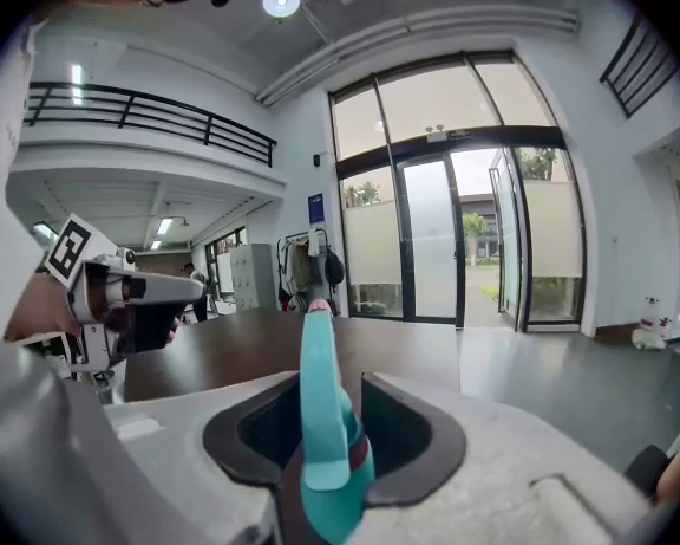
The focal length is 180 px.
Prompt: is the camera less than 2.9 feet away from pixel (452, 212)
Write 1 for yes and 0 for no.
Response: 0

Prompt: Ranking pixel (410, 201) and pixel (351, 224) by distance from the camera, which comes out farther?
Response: pixel (351, 224)

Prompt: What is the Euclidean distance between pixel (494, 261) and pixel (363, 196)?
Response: about 6.9 feet

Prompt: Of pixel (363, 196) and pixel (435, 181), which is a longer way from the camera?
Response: pixel (363, 196)

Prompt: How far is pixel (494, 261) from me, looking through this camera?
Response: about 6.8 feet

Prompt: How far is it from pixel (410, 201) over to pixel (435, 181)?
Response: about 1.4 feet

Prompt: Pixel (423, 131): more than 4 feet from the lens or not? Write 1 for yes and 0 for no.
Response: 1

